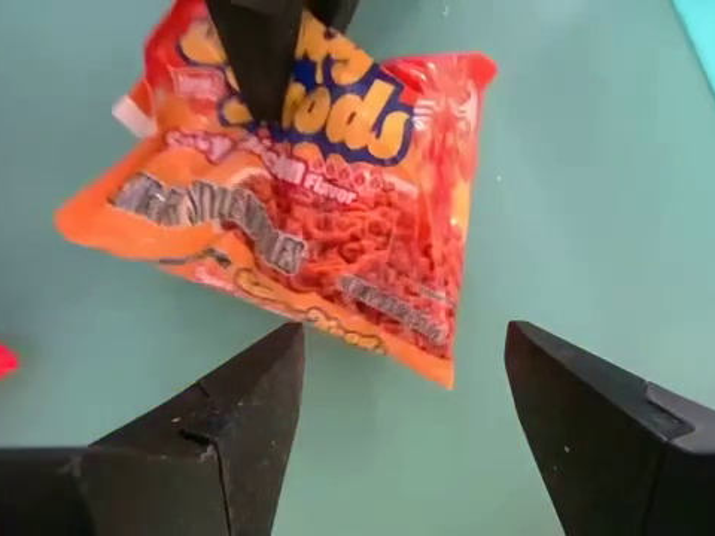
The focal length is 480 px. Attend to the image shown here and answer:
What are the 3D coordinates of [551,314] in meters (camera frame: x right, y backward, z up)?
(0.080, -0.195, -0.019)

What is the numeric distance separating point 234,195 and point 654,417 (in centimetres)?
9.4

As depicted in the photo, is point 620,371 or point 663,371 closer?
point 620,371

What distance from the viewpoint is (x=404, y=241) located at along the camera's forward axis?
0.393ft

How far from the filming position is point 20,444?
17.3 cm

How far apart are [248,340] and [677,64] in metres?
0.23

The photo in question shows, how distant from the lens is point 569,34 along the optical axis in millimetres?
213

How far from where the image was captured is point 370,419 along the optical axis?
18.4 centimetres

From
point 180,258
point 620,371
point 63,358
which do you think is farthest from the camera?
point 63,358

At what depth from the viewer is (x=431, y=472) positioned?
183 millimetres

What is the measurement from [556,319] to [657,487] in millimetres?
141

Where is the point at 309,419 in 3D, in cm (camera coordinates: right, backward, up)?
(-1.8, -18.2, -5.7)

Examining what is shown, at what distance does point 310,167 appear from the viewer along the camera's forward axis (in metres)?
0.12

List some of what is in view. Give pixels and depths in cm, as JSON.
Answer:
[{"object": "packet", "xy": [300, 224], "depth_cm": 11.9}]

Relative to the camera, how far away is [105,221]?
10.8 cm

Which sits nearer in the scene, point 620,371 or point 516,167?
point 620,371

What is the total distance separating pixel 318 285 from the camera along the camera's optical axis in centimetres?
11.9

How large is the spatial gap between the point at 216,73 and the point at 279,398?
0.274 feet
